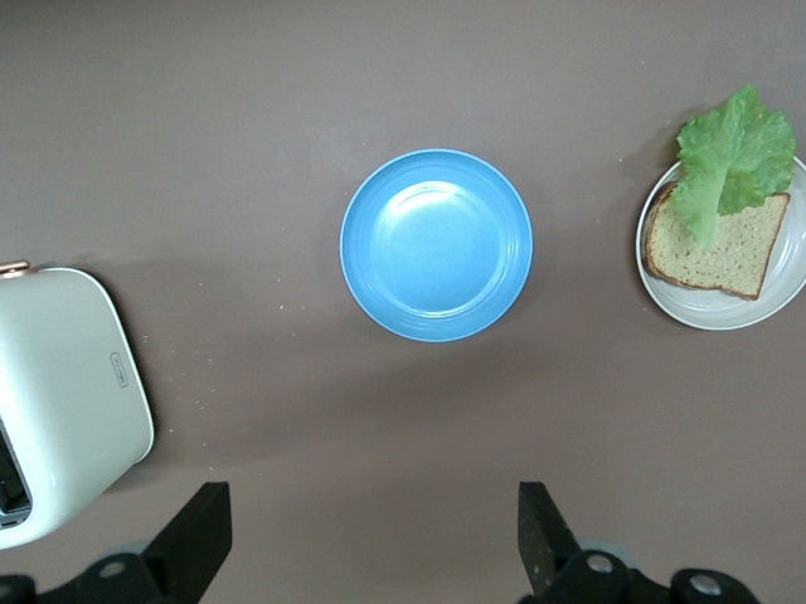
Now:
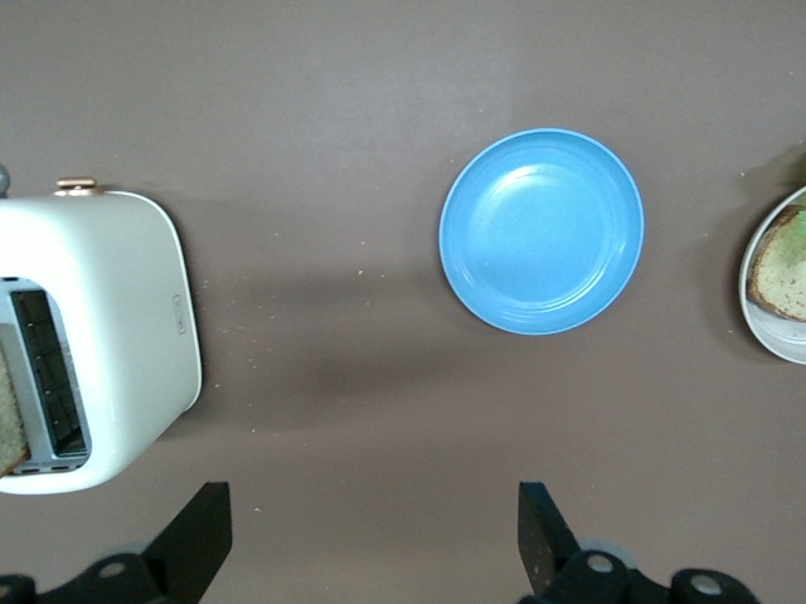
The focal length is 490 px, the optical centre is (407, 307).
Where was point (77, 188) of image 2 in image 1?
[11, 271]
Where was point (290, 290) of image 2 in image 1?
[221, 332]
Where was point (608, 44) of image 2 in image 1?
[468, 66]
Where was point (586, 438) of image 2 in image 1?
[525, 431]
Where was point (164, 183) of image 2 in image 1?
[94, 254]
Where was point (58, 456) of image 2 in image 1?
[6, 512]
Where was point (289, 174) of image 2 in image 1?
[202, 229]
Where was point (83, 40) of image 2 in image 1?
[5, 142]
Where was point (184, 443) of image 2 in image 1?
[150, 488]
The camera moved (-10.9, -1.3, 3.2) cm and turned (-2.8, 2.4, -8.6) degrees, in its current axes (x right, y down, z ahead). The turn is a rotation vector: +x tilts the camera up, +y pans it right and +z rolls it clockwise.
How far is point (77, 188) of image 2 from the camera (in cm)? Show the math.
In image 1: (11, 271)
Lens distortion: small
Corrected for the turn = (11, 271) rotated by (2.8, -2.4, 8.6) degrees = (-15, 182)
Parallax in x = -15 - 77 = -92 px
Pixels from centre = -15 - 407 = -422 px
Depth = (focal length × move right - pixels from centre × move ahead) / parallax = (490 × (-10.9) - (-422) × 3.2) / (-92) = (-5341 - (-1350.4)) / (-92) = -3990.6 / (-92) = 43.4 cm
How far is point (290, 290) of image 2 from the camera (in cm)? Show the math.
In image 1: (221, 332)
Lens distortion: small
Corrected for the turn = (221, 332) rotated by (2.8, -2.4, 8.6) degrees = (197, 278)
Parallax in x = 197 - 290 = -93 px
Pixels from centre = 197 - 407 = -210 px
Depth = (focal length × move right - pixels from centre × move ahead) / parallax = (490 × (-10.9) - (-210) × 3.2) / (-93) = (-5341 - (-672)) / (-93) = -4669 / (-93) = 50.2 cm
